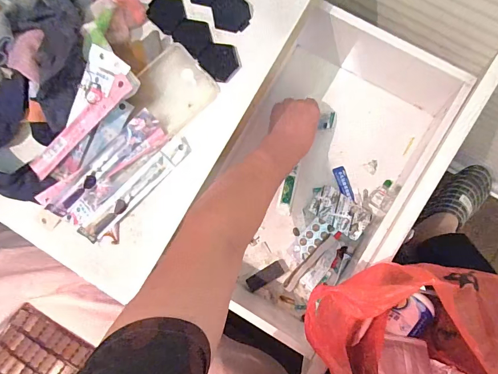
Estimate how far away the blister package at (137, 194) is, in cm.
43.5
